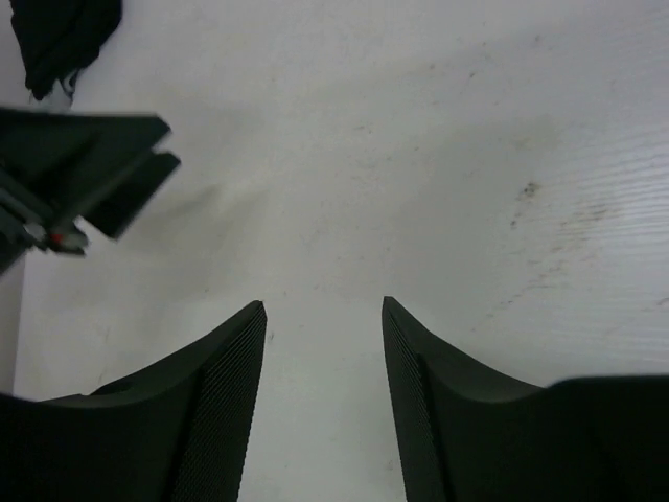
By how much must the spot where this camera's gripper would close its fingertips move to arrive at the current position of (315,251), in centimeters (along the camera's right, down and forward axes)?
(-1.0, -2.2, 13.9)

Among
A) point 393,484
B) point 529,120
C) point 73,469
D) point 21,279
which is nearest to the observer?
point 73,469

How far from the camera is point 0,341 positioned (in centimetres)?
65.1

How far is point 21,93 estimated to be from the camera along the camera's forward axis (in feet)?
2.268

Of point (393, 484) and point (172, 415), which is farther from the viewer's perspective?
point (393, 484)

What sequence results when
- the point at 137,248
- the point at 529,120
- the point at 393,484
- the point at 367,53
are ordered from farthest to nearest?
the point at 137,248
the point at 367,53
the point at 393,484
the point at 529,120

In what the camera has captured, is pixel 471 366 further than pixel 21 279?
No

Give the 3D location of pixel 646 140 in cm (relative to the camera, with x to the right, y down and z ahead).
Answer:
(13.8, -5.1, 18.1)

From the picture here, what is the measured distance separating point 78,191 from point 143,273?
21.6 centimetres

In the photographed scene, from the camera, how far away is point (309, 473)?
0.273 meters

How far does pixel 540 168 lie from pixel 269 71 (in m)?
0.229

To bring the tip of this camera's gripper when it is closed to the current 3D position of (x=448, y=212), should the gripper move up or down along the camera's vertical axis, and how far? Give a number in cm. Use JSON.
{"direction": "up", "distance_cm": 4.3}

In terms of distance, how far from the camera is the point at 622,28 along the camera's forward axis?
0.190m

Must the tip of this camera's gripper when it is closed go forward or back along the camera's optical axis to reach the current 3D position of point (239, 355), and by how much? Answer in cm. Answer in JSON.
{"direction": "back", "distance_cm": 4.0}

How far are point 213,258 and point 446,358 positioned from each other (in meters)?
0.293

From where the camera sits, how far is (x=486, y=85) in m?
0.226

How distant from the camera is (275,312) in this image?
305 mm

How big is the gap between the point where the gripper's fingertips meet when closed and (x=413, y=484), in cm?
7.0

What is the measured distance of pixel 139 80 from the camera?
0.463 m

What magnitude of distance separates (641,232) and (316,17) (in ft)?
0.854

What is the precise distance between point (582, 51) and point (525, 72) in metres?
0.026

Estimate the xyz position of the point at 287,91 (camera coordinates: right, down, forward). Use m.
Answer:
(-0.037, -0.127, 0.318)

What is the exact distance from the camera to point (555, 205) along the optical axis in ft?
0.658

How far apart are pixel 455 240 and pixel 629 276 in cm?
8.2

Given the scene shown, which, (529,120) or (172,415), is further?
(529,120)

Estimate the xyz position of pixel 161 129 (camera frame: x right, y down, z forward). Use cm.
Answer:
(-10.1, -7.2, 23.5)

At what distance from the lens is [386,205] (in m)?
0.257
